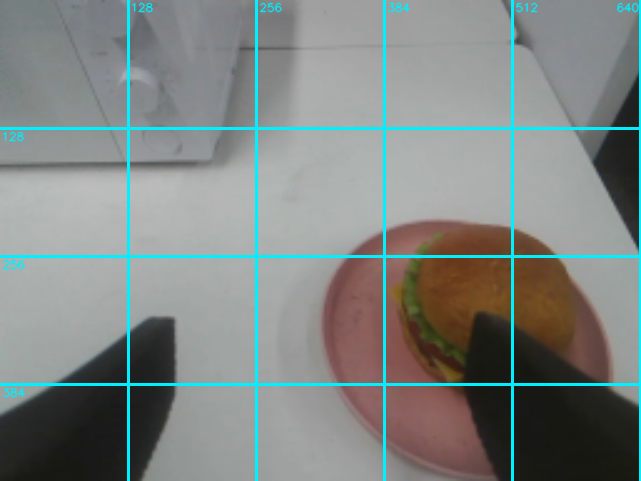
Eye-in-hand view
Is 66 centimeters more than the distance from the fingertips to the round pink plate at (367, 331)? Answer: Yes
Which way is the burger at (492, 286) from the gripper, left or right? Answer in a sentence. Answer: In this image, the burger at (492, 286) sits on the gripper's right.
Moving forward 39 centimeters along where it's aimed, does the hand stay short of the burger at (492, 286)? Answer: No
